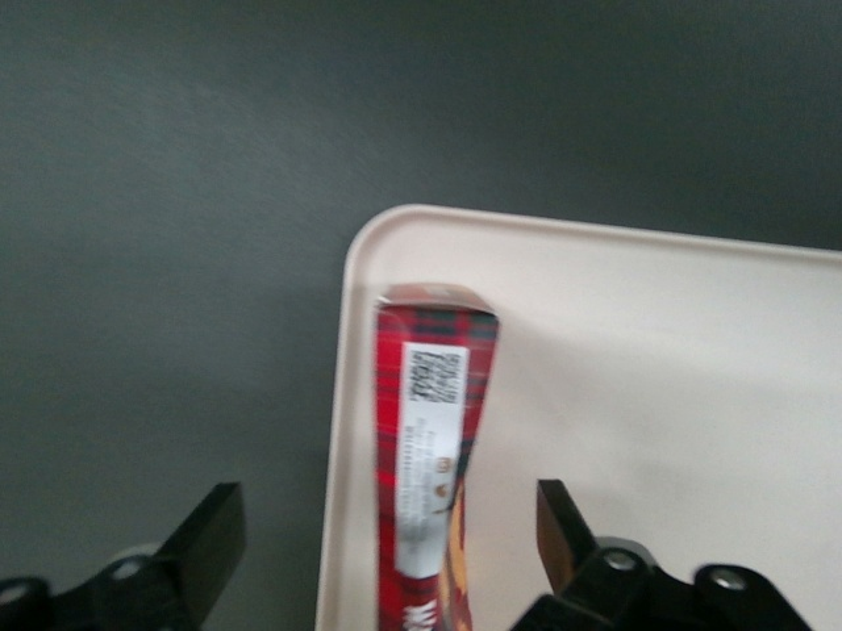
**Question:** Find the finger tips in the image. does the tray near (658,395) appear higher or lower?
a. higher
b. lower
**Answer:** a. higher

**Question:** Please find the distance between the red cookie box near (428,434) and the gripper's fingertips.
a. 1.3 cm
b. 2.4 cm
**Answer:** b. 2.4 cm

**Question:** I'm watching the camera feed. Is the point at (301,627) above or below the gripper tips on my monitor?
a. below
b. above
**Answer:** a. below

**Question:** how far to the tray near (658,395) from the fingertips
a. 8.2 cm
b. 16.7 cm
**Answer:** b. 16.7 cm

